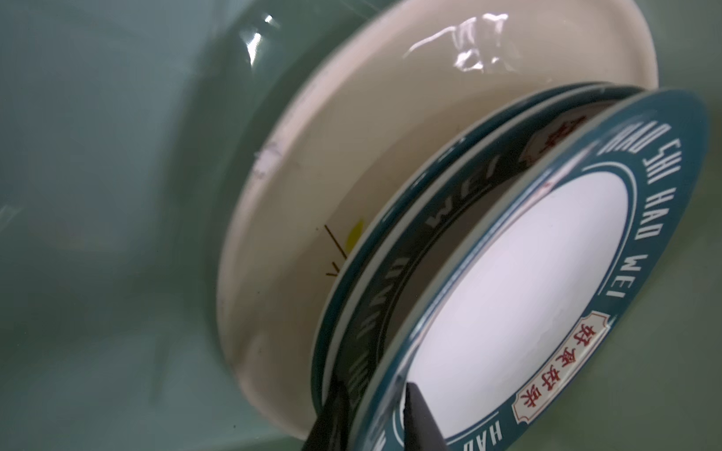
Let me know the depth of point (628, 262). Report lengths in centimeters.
Around 14.6 cm
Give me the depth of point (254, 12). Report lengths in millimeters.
Around 84 mm
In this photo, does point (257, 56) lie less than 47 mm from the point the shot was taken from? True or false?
False
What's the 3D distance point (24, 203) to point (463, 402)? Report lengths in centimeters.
Around 17.7 cm
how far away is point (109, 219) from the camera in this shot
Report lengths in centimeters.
Around 8.8 cm
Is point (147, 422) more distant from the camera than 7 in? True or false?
False
